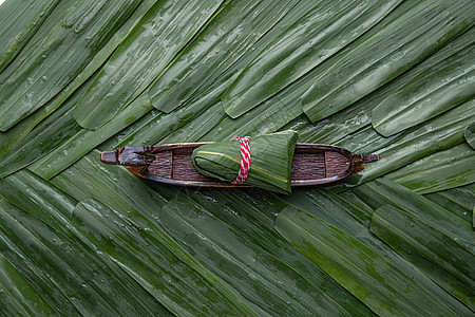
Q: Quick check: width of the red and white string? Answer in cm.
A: 0.8 cm
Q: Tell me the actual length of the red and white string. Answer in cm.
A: 4.6 cm
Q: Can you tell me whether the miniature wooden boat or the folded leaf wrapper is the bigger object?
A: the miniature wooden boat
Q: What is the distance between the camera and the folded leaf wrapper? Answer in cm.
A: 51.7 cm
